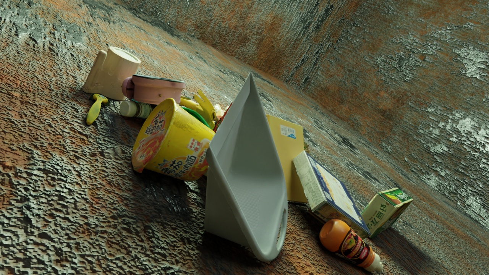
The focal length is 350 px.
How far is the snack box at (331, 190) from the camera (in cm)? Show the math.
Opposite edges: (295, 156), (369, 235)
Physical span parallel to the image plane ≈ 25.9 cm
Apparent span = √((369 − 295)² + (235 − 156)²) = 108 px
Distance = focal length × physical span / apparent span = 350 × 25.9 / 108 = 83.9 cm
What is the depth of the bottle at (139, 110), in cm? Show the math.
Opposite edges: (119, 105), (151, 111)
Physical span parallel to the image plane ≈ 7.9 cm
Apparent span = √((151 − 119)² + (111 − 105)²) = 33 px
Distance = focal length × physical span / apparent span = 350 × 7.9 / 33 = 83.8 cm
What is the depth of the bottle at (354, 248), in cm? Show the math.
Opposite edges: (325, 222), (379, 272)
Physical span parallel to the image plane ≈ 15.3 cm
Apparent span = √((379 − 325)² + (272 − 222)²) = 74 px
Distance = focal length × physical span / apparent span = 350 × 15.3 / 74 = 72.4 cm
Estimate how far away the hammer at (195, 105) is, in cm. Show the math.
Opposite edges: (132, 80), (215, 112)
Physical span parallel to the image plane ≈ 24.5 cm
Apparent span = √((215 − 132)² + (112 − 80)²) = 89 px
Distance = focal length × physical span / apparent span = 350 × 24.5 / 89 = 96.3 cm
